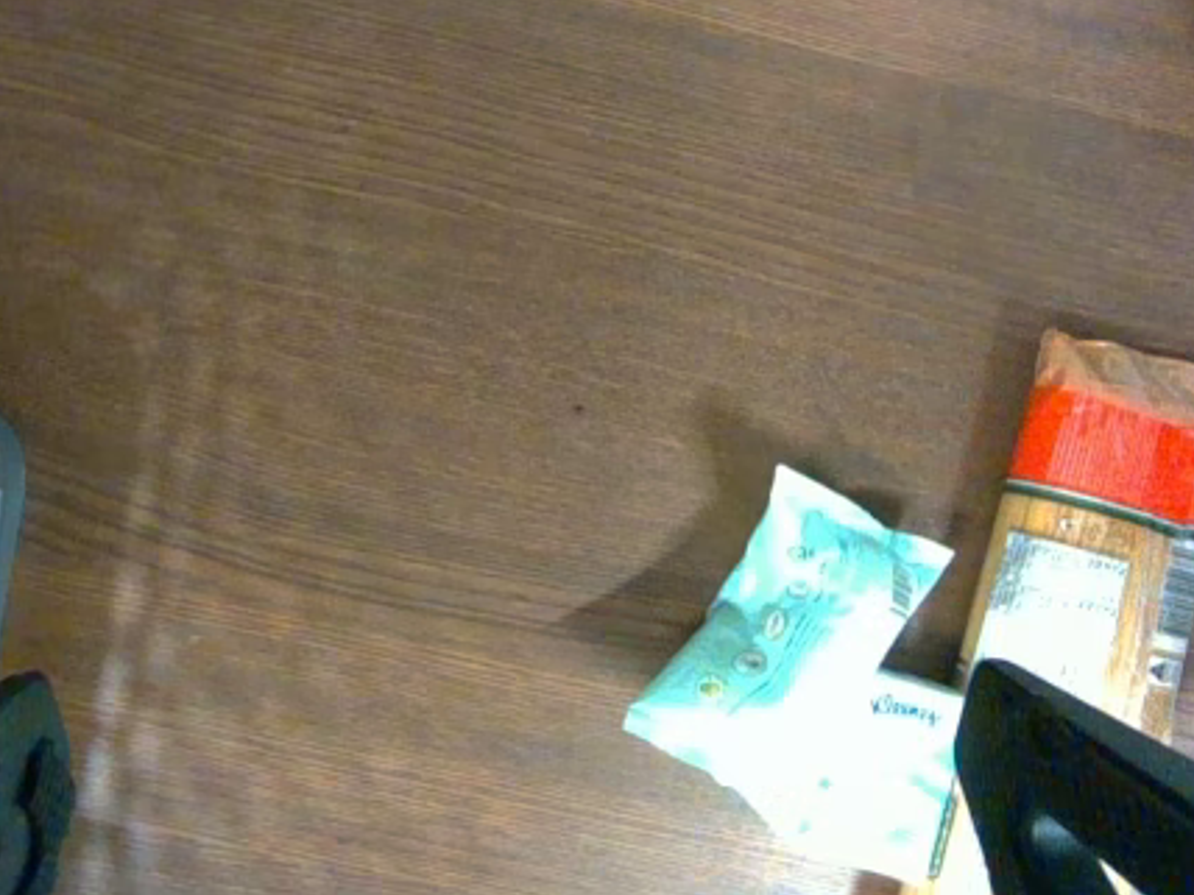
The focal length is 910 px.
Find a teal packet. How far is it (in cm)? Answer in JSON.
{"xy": [754, 701], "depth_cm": 33.6}
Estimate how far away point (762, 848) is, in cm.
37.3
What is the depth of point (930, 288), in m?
0.391
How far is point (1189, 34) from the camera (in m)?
0.405
